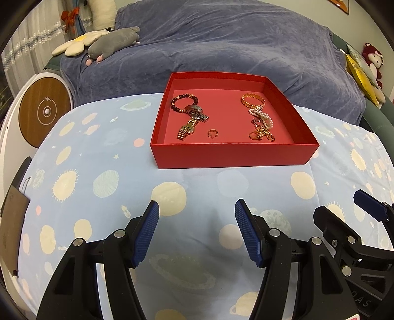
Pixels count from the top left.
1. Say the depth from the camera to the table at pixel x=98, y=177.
Around 0.201m.
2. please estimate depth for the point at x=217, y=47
Around 0.641m.
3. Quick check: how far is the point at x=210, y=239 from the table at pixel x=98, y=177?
Around 0.185m.
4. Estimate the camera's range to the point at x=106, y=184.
Around 0.194m.
